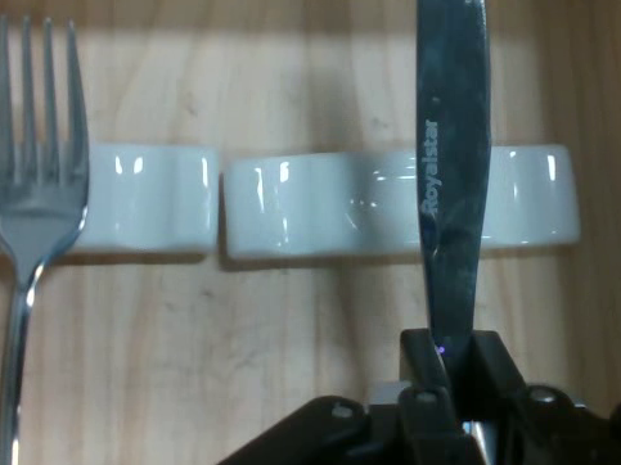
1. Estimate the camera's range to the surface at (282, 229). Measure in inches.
Around 9.4 in.
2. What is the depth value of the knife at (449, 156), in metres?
Around 0.175 m.
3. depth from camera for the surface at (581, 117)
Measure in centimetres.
Around 26.7 cm.
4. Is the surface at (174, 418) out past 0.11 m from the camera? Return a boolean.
True
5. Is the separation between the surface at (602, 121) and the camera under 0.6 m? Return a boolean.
True
